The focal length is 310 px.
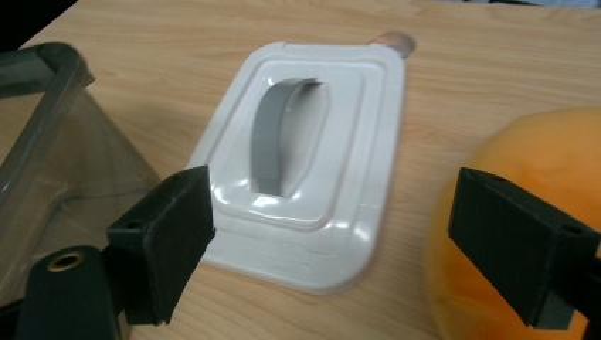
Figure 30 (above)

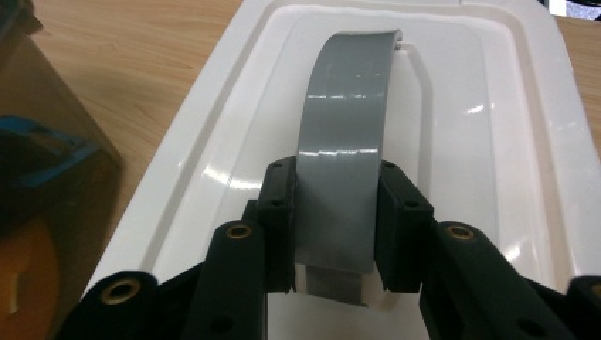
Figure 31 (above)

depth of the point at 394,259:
8 cm
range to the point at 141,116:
27 cm
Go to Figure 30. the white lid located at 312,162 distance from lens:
25 cm
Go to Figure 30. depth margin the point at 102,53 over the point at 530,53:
14 cm
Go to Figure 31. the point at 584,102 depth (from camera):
26 cm
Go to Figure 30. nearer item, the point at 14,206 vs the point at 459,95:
The point at 14,206
